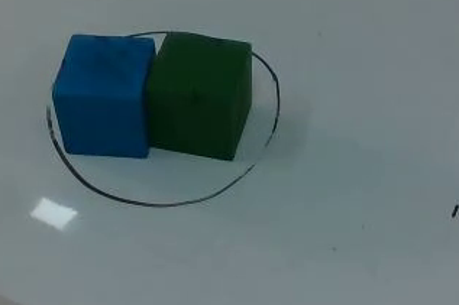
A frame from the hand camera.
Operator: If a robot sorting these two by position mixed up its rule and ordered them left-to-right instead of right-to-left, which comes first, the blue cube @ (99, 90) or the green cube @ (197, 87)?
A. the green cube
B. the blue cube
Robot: B
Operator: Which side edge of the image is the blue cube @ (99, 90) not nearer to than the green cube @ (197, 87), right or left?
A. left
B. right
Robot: B
